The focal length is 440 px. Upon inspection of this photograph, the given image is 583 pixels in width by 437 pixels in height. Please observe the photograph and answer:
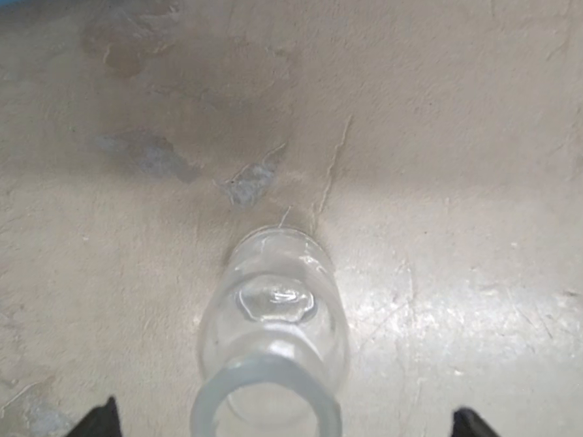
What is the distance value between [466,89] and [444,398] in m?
0.12

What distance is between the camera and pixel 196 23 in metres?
0.15

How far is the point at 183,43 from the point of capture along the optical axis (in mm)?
155

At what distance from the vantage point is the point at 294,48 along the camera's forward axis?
0.15 m

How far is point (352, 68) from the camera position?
0.514 feet

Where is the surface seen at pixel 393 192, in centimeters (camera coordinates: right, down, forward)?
(3.9, -1.0, 16.8)

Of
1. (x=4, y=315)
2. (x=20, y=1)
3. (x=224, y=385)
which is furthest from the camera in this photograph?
(x=4, y=315)

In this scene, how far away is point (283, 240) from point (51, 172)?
93mm

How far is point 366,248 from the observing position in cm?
17.4

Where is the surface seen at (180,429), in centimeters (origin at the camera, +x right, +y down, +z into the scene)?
(-4.9, 8.5, 19.7)

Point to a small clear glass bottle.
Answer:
(270,350)

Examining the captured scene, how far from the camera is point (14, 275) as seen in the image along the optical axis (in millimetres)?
179

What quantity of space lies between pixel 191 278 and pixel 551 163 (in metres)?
0.14

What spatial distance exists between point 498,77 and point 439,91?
21 millimetres

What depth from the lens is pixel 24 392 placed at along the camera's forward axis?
0.19m

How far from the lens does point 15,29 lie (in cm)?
15.5

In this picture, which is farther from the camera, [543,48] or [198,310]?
[198,310]

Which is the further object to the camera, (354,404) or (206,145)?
(354,404)
